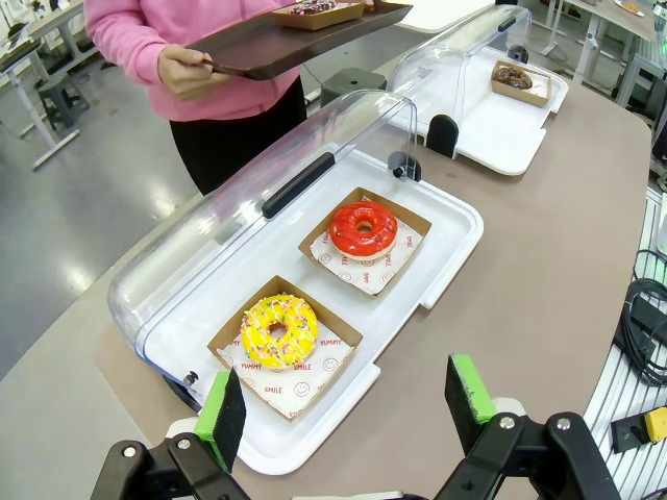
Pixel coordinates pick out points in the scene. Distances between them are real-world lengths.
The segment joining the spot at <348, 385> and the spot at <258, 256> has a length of 23 cm.
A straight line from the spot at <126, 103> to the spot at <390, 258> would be 282 cm long.
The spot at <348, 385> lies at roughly 40 cm from the camera.
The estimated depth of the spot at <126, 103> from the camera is 246 cm.
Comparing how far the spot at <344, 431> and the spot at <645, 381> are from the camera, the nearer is the spot at <344, 431>.
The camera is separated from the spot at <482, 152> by 63 cm.
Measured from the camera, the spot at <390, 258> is 52 cm away.
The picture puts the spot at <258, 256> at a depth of 54 cm.
